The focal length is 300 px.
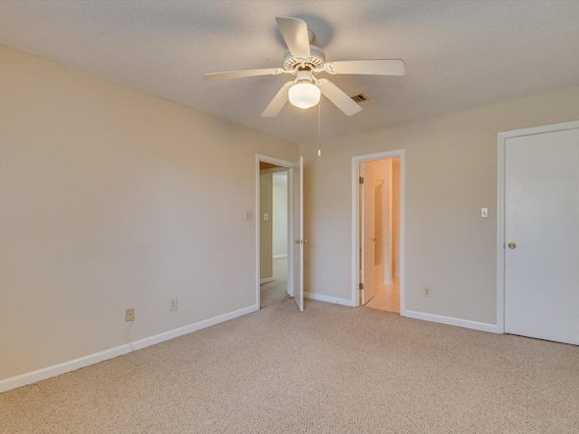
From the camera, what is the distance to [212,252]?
10.9ft

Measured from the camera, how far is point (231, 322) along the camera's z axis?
337cm

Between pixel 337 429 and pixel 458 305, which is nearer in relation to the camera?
pixel 337 429

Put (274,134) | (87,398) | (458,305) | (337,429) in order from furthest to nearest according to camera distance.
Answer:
1. (274,134)
2. (458,305)
3. (87,398)
4. (337,429)

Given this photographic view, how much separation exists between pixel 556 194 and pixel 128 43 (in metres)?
3.72

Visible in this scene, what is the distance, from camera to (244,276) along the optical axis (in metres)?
3.67

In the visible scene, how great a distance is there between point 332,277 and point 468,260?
1715 millimetres

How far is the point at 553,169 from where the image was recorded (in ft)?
8.98

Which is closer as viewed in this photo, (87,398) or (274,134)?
(87,398)

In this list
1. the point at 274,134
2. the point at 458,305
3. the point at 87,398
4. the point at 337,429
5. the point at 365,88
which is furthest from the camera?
the point at 274,134

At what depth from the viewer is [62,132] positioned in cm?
228

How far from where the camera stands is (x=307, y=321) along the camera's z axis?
135 inches

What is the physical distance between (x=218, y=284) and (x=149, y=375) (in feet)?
4.08

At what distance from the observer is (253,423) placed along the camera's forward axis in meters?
1.71

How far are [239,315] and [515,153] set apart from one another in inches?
135

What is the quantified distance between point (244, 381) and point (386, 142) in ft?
10.1

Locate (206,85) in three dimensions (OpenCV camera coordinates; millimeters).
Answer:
(-716, -1137, 2557)

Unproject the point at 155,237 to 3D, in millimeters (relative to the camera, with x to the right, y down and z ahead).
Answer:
(-1275, 199, 2824)

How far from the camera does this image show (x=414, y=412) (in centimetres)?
180

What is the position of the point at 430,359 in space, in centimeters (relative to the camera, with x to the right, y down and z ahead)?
(117, 118, 246)

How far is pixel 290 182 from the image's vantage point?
4.38 meters

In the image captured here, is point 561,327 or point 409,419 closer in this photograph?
point 409,419

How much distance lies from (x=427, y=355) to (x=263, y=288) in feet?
9.82
